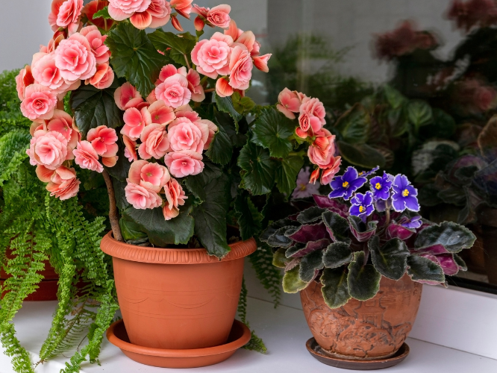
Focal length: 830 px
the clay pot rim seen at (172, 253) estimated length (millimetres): 165
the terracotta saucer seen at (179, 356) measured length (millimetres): 153
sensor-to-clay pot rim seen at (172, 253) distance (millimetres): 896
